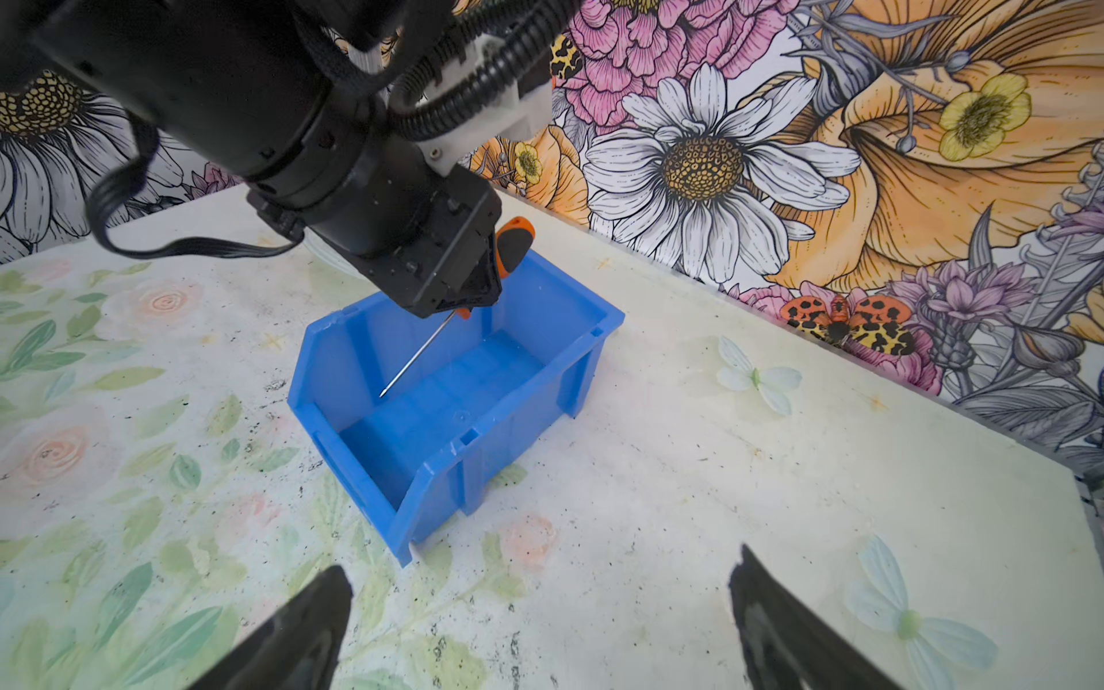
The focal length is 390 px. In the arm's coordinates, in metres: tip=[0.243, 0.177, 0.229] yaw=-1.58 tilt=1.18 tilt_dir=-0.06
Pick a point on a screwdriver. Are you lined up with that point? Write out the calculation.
Screwdriver: pixel (515, 236)
Where the gripper would land, going straight down: (503, 670)
Error right in the image ≈ -0.010 m (as if seen from straight overhead; perspective puts the point's pixel right of the landing spot)
Error up in the image ≈ 0.215 m
Image right, in the arm's axes = (cos(yaw), sin(yaw)) = (cos(-1.58), sin(-1.58)) = (-0.009, -1.000)
Image up, in the arm's axes = (-sin(yaw), cos(yaw)) = (1.000, -0.009)
Move = error right * image right + error up * image up = -0.010 * (-0.009, -1.000) + 0.215 * (1.000, -0.009) = (0.215, 0.008) m
Goal = tip + move = (0.243, 0.177) + (0.215, 0.008) = (0.458, 0.185) m
Distance to move = sqrt(0.215^2 + 0.008^2) = 0.215 m
Lined up (within 0.02 m)? 0.215 >= 0.02, so no
